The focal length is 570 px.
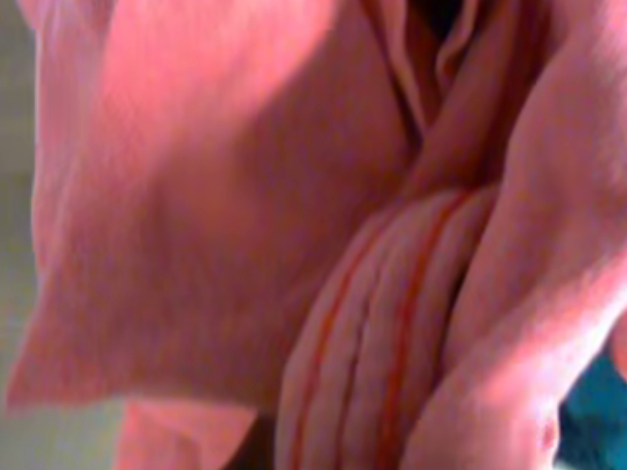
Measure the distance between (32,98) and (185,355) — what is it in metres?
0.305

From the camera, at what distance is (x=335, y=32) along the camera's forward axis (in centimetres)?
11.6

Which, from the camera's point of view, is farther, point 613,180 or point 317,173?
point 317,173

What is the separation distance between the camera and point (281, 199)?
0.115 meters

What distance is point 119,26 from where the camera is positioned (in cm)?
10.9

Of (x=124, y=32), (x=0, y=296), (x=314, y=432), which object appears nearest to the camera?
(x=314, y=432)

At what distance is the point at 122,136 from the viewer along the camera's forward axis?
111 millimetres

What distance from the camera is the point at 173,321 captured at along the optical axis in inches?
4.43

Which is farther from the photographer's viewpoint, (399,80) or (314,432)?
(399,80)

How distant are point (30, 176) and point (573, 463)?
1.301 feet

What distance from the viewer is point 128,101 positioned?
110 mm

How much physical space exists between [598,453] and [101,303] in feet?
1.160

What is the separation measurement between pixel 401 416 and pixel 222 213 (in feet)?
0.192

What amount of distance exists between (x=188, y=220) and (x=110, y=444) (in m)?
0.276

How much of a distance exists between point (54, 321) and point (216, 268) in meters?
0.031

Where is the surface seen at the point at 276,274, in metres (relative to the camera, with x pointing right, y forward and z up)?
(-0.007, 0.112, -0.008)

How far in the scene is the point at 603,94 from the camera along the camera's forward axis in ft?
0.246

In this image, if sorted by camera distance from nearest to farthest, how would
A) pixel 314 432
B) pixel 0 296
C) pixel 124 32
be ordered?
pixel 314 432
pixel 124 32
pixel 0 296

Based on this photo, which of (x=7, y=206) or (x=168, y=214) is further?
(x=7, y=206)

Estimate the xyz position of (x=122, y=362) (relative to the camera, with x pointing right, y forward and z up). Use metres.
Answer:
(-0.036, 0.112, -0.024)

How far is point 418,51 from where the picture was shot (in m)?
0.118

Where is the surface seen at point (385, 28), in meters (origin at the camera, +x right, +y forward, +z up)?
(0.015, 0.117, 0.043)

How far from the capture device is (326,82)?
116 millimetres
